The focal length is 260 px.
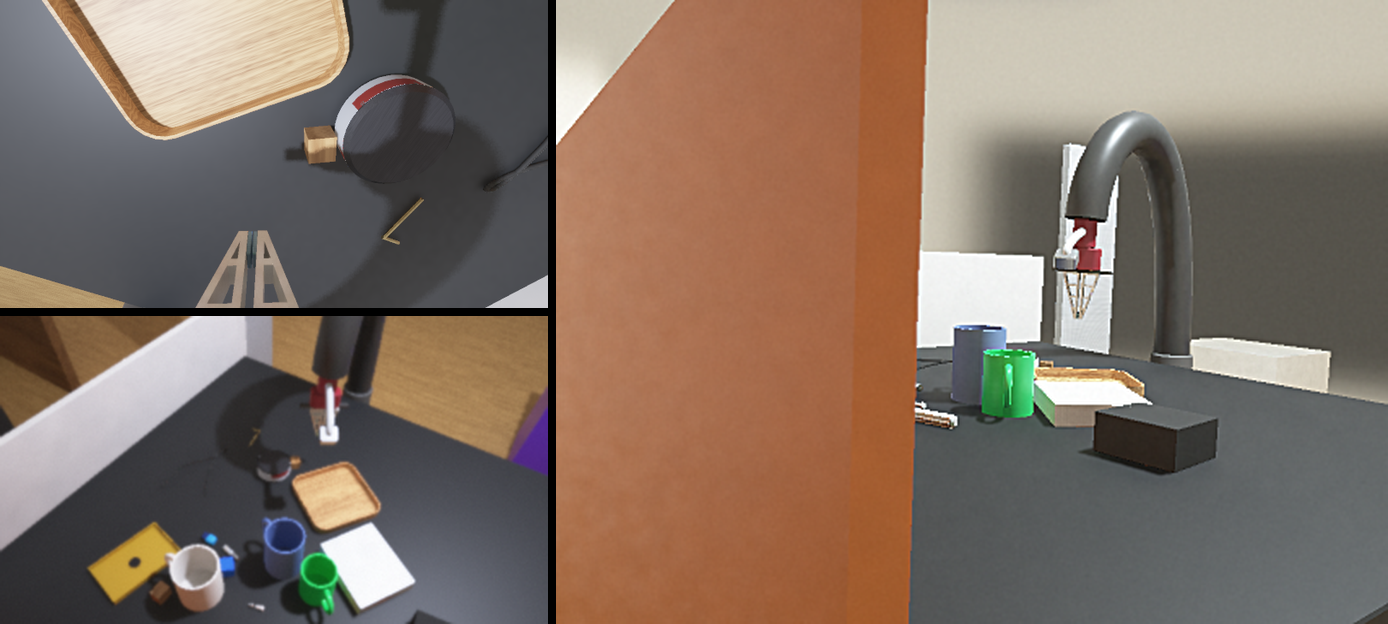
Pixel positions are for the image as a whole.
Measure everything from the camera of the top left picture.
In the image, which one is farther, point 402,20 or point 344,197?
point 344,197

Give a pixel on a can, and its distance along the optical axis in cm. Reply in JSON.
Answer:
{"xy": [394, 128], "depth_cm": 18.9}

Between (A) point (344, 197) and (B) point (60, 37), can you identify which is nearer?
(B) point (60, 37)

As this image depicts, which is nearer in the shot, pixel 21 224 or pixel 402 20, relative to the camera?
pixel 402 20

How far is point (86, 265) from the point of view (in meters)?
0.30

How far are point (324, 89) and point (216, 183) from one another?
0.434ft

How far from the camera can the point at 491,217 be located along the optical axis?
29.2 cm

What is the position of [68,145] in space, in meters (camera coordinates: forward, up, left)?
(0.222, 0.008, 0.176)

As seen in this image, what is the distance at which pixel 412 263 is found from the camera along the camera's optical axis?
328mm

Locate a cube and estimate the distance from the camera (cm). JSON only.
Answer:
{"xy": [320, 144], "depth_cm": 20.7}

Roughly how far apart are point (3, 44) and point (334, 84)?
23.9 centimetres

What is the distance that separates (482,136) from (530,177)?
3.41 inches

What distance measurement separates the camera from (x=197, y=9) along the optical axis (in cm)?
17.2

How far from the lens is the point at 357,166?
205 mm

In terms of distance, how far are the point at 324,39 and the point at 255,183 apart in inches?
5.53

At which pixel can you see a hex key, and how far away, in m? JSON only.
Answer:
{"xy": [400, 221], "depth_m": 0.284}

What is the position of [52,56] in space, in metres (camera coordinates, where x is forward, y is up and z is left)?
(0.185, 0.070, 0.159)

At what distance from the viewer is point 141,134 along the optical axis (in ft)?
0.72

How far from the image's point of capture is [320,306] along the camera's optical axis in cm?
37.0

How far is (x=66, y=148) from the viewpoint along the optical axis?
0.22 m
